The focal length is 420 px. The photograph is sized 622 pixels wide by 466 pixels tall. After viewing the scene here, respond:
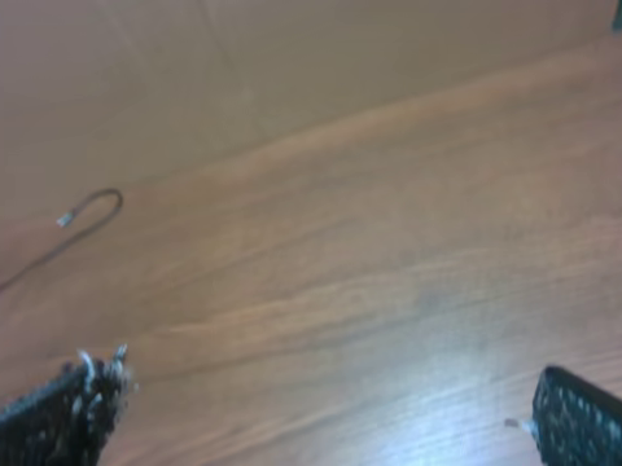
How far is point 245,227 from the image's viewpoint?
2.349 ft

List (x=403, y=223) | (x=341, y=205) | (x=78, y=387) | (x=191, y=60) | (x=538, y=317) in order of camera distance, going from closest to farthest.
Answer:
(x=78, y=387)
(x=538, y=317)
(x=403, y=223)
(x=341, y=205)
(x=191, y=60)

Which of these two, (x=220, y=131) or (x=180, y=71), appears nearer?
(x=180, y=71)

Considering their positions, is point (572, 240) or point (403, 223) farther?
point (403, 223)

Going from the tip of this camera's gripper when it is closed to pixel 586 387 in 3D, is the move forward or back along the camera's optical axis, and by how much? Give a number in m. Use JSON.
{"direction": "back", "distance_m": 0.017}

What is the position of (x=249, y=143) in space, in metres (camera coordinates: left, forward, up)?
(0.122, 0.851, 0.181)

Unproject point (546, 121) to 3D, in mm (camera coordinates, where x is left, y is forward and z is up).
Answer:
(-372, 642, 177)

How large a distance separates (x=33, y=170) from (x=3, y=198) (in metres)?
0.121

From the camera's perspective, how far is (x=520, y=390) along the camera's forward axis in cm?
43.1

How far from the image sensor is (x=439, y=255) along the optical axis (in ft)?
1.839

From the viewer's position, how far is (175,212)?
0.801 metres

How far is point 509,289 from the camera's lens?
50.1cm

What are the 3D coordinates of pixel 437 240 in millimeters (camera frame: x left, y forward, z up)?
(-176, 577, -10)

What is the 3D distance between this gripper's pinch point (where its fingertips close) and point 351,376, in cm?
43.1

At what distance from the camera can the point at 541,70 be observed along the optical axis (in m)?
0.716

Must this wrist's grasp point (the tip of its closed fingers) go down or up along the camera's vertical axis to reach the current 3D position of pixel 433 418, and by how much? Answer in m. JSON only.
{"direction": "down", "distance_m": 0.165}

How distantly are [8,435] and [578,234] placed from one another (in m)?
0.590

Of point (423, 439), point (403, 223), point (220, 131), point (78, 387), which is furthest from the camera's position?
point (220, 131)

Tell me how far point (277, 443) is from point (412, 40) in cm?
65.4

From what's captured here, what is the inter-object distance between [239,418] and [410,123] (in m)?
0.546

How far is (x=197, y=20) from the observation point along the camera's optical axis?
0.672 metres

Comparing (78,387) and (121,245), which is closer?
(78,387)

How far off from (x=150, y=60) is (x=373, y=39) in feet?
1.240

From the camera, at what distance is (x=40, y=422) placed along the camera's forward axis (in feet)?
0.242

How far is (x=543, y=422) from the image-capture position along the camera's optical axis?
0.089 m

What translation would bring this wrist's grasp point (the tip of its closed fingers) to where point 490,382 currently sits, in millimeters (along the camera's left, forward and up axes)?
(-190, 351, -128)

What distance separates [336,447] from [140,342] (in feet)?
1.118
